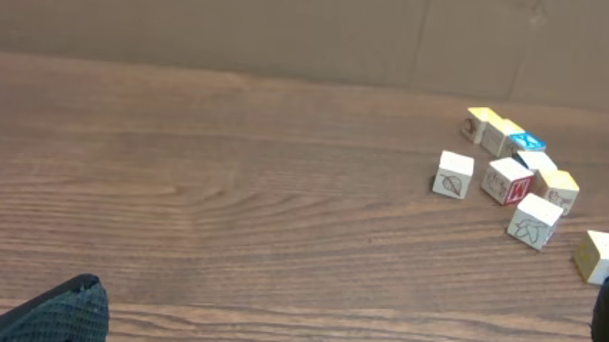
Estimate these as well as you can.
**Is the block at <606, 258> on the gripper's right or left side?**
right

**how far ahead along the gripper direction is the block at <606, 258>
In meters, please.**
0.196

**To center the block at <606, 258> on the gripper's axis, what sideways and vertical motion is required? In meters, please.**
0.195 right, 0.158 down

